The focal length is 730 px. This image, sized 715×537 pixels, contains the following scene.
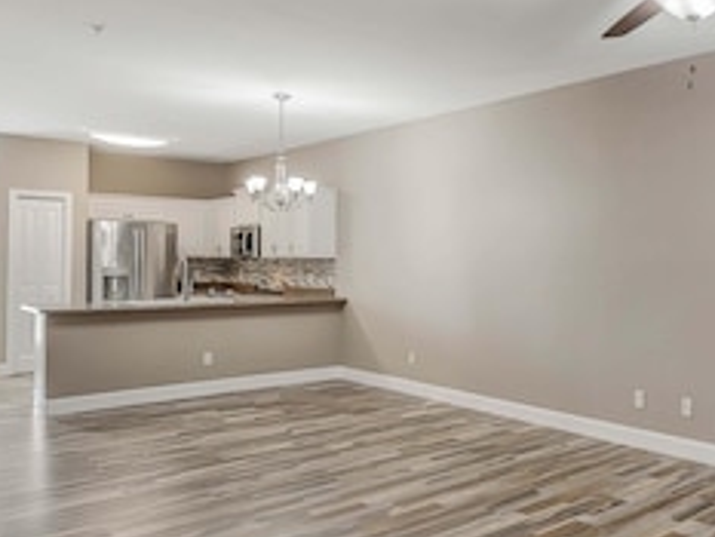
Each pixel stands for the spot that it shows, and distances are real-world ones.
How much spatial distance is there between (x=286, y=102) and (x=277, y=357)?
8.94 ft

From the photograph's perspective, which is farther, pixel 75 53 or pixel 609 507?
pixel 75 53

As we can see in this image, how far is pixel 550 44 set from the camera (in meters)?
4.44

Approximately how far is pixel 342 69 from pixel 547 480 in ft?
10.4

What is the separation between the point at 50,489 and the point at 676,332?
384cm

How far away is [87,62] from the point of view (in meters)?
5.88

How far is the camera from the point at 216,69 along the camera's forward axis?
5.75 meters

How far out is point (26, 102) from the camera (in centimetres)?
759

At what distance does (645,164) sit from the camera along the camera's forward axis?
4782mm

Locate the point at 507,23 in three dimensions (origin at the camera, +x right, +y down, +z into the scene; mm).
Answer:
(899, -1416, 4118)

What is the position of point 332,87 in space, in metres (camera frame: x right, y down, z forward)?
(-0.07, -1.43, 6.07)

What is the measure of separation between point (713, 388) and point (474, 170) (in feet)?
9.76

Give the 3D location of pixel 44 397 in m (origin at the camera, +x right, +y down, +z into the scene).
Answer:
(-2.30, 1.05, 7.18)

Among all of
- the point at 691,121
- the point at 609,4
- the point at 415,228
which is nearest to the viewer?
the point at 609,4

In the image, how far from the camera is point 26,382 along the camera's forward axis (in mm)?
9231

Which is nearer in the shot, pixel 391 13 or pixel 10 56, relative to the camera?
pixel 391 13

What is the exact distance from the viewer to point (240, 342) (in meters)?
7.94

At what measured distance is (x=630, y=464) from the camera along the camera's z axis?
4.45m

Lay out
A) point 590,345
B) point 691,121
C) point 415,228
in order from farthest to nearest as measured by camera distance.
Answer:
point 415,228
point 590,345
point 691,121

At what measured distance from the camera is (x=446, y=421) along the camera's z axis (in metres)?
6.01

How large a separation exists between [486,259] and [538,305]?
76cm

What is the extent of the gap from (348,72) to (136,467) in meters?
2.95
